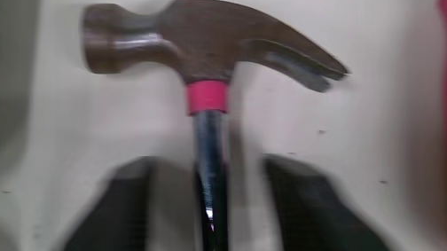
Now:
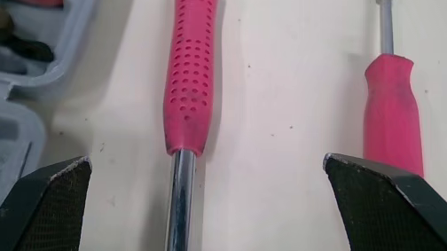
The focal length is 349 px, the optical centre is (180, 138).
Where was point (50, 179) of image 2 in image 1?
on the gripper
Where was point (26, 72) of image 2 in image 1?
out of view
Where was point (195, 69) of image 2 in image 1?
moved
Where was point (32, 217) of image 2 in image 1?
on the gripper
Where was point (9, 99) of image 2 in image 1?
out of view
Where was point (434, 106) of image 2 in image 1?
out of view
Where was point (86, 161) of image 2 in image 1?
on the gripper
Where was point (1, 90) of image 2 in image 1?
out of view
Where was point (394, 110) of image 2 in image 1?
out of view
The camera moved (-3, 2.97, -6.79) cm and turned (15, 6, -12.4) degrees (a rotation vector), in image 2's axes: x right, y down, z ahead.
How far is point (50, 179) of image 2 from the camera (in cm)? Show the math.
Same point in image 1: it moves with the camera, so can't triangulate
Estimated depth ≈ 7.6 cm
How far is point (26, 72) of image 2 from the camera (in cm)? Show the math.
Same point in image 1: out of view, so can't triangulate
Estimated depth ≈ 14.3 cm
